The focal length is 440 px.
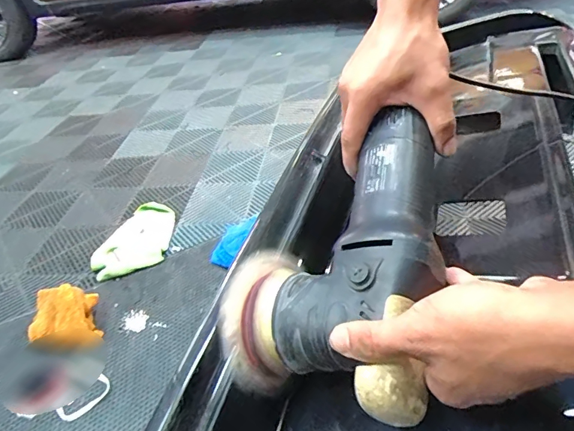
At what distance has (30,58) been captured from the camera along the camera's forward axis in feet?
7.855

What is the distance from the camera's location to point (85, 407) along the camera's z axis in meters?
0.840

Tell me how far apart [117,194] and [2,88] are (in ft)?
4.008

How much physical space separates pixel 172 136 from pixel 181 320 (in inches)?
32.46

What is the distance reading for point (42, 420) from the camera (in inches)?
32.53

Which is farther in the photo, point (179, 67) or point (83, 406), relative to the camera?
point (179, 67)

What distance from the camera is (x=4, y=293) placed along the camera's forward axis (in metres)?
1.126

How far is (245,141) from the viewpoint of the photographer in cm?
153.6

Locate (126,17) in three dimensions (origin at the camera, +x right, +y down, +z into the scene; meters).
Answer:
(-0.913, -1.127, 2.513)

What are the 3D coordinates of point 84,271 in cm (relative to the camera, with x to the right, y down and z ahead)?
(-51.7, 14.3, 113.6)

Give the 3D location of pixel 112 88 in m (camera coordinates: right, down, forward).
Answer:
(-0.778, -0.568, 1.983)

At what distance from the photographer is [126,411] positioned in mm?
828

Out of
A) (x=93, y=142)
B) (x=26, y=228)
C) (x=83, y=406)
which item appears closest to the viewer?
(x=83, y=406)

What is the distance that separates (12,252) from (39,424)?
22.50 inches

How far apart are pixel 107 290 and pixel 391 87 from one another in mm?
908

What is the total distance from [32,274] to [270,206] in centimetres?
96.9

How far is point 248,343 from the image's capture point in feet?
1.104

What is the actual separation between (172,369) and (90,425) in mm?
167

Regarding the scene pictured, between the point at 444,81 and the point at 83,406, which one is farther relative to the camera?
the point at 83,406

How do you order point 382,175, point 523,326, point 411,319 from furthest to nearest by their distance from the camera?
point 382,175 > point 411,319 > point 523,326

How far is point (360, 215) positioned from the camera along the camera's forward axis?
0.339m

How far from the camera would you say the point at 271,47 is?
2.170m

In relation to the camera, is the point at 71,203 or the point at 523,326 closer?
the point at 523,326
